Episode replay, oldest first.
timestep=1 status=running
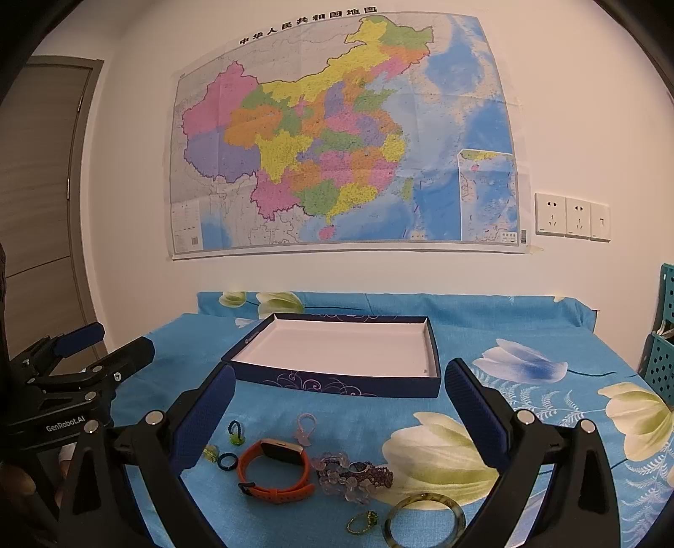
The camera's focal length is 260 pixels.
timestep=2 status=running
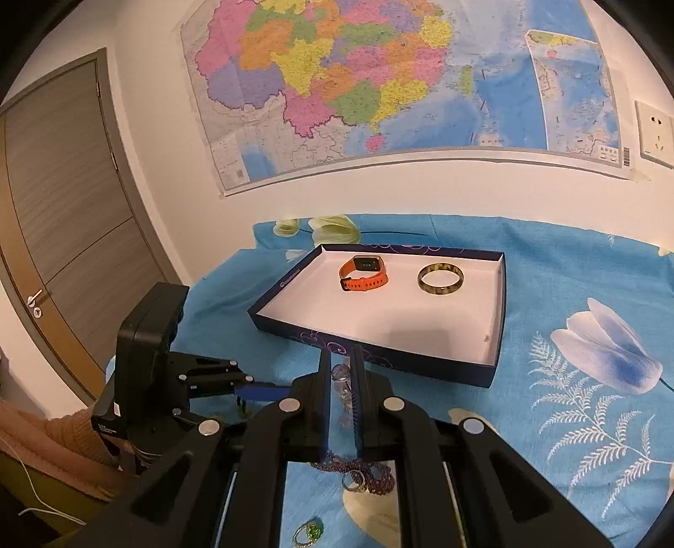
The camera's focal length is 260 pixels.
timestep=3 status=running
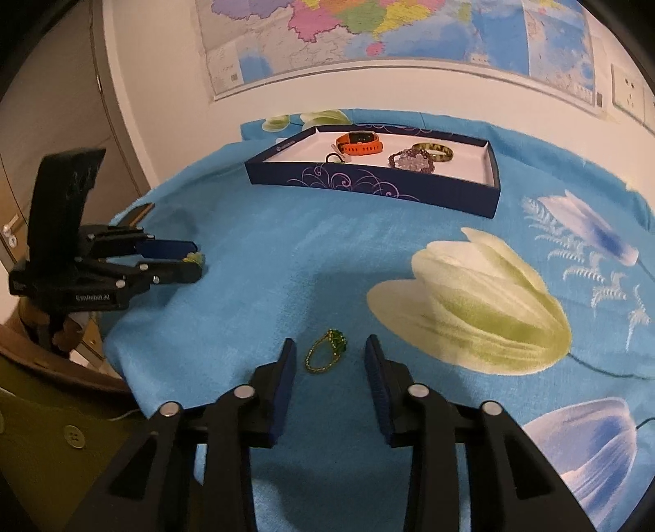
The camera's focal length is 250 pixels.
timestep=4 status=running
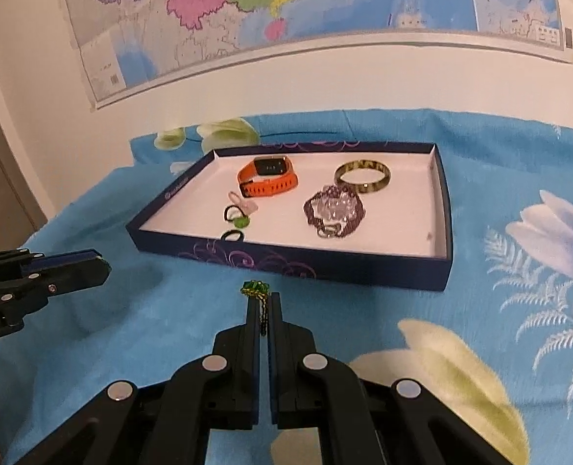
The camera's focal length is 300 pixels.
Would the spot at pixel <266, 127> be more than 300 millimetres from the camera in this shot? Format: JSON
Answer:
{"result": true}
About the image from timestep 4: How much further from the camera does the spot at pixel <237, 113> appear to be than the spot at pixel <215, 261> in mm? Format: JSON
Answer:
{"result_mm": 218}
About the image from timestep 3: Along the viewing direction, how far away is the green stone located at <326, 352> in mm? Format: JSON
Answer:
{"result_mm": 130}
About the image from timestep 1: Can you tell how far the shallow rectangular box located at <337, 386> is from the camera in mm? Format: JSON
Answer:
{"result_mm": 300}
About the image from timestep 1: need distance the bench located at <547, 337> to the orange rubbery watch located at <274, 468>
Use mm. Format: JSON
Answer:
{"result_mm": 484}
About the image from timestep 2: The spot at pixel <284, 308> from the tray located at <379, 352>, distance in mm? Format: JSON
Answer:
{"result_mm": 176}
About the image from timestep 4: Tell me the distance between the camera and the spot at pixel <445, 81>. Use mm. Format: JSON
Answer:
{"result_mm": 318}
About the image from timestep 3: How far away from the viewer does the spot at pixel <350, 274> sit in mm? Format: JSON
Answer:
{"result_mm": 168}
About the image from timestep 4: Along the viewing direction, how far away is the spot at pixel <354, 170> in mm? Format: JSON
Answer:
{"result_mm": 338}
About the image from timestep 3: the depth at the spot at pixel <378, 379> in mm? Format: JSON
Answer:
{"result_mm": 90}
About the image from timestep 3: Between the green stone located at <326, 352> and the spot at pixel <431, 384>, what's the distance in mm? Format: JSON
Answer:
{"result_mm": 57}
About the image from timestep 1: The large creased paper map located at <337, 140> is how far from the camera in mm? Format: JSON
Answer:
{"result_mm": 470}
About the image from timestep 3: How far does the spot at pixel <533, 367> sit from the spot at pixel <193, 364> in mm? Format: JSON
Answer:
{"result_mm": 198}
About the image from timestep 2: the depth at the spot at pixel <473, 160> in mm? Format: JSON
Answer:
{"result_mm": 309}
